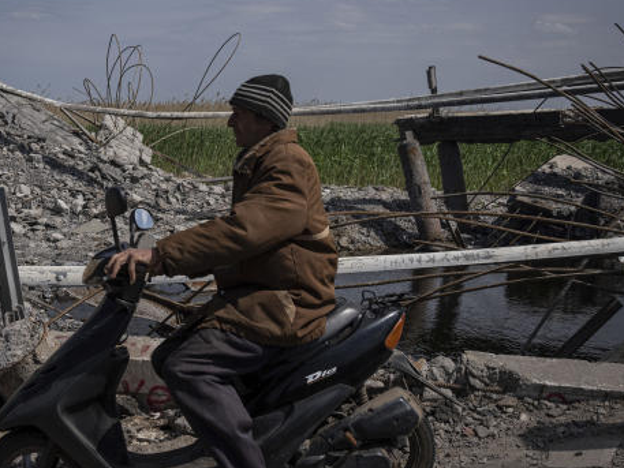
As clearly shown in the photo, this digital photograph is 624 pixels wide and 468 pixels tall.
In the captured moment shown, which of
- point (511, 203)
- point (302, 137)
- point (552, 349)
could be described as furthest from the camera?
point (302, 137)

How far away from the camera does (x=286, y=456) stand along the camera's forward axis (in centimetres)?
302

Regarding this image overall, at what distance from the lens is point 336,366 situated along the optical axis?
304 centimetres

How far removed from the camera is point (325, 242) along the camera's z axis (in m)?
3.04

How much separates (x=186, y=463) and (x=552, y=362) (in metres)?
2.10

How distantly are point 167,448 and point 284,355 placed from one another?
3.96 feet

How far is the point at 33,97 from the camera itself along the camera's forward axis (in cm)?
1021

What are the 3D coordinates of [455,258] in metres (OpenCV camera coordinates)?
(0.67, 0.11, 3.99)

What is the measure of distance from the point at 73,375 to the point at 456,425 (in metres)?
1.90

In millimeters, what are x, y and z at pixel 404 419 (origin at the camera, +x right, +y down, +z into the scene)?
(342, 698, 3190)

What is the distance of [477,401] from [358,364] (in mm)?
1321

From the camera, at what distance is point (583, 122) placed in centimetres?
974

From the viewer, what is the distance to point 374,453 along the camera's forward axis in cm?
313

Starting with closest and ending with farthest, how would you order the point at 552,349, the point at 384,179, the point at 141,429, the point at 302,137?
the point at 141,429 < the point at 552,349 < the point at 384,179 < the point at 302,137

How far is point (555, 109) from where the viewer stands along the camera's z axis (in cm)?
985

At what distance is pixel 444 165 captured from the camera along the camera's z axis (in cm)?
1162

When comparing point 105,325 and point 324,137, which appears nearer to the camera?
point 105,325

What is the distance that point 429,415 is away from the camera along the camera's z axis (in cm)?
411

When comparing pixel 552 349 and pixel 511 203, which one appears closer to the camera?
pixel 552 349

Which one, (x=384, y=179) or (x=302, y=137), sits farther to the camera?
(x=302, y=137)

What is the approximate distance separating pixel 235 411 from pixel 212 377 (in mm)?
145

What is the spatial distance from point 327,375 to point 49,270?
64.9 inches

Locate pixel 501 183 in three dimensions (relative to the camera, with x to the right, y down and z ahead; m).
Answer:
(3.33, -0.91, 14.93)
